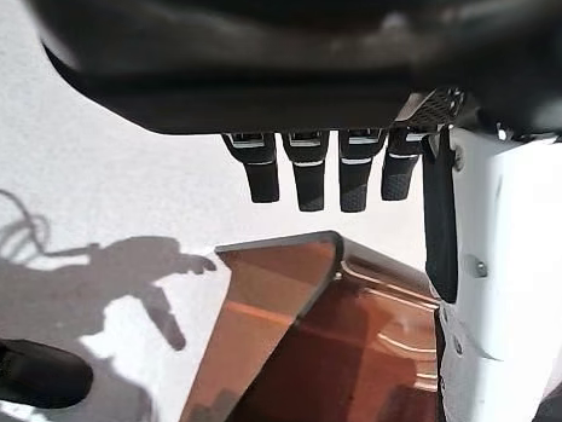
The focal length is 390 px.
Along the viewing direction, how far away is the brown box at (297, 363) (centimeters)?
Relative to the camera, the brown box at (297, 363) sits at a depth of 32.2cm.

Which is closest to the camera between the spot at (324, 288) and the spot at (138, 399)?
When the spot at (324, 288) and the spot at (138, 399) are compared by distance to the camera, the closer is the spot at (324, 288).

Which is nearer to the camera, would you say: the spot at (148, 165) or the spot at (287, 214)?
Looking at the spot at (148, 165) and the spot at (287, 214), what sits nearer the lens is the spot at (148, 165).

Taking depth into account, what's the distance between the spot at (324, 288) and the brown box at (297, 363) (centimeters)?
The direct distance between the spot at (324, 288) and the brown box at (297, 363) works out to 8.5cm.

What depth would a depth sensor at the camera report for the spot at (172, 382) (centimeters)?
The z-distance from the camera to the spot at (172, 382) is 54.7cm.

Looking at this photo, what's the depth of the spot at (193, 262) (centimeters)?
The spot at (193, 262) appears at a camera distance of 60.7cm.

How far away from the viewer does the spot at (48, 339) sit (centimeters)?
The spot at (48, 339) appears at a camera distance of 49.3cm.

